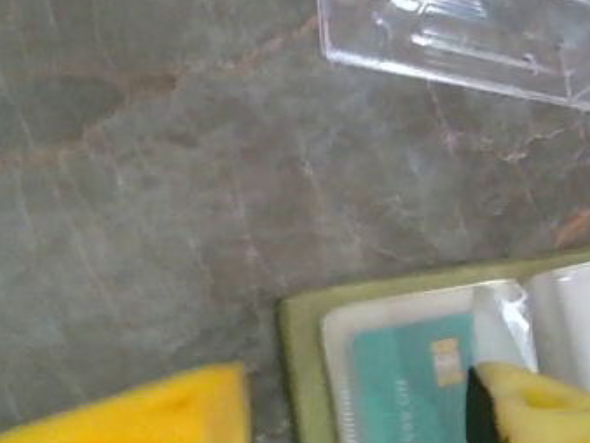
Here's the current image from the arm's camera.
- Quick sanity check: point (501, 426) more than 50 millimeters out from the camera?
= Yes
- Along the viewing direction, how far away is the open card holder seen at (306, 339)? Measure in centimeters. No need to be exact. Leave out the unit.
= 16
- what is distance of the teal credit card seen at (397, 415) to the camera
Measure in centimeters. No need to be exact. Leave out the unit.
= 16
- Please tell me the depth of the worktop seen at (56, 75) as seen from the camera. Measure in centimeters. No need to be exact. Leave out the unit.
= 14
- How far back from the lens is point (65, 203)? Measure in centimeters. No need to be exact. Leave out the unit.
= 14
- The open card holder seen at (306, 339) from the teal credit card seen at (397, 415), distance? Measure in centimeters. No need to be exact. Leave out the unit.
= 3
